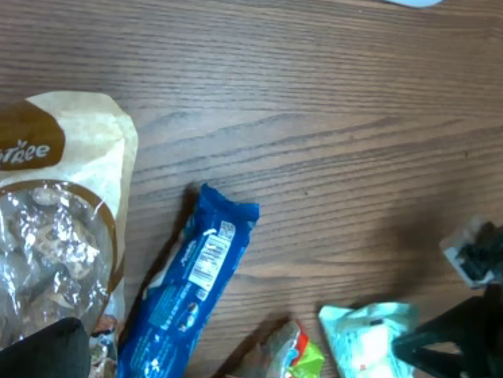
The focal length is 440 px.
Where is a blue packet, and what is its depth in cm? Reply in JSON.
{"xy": [181, 296], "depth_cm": 29.3}
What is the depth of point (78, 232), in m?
0.259
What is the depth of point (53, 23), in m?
0.286
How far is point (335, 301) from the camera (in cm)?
38.0
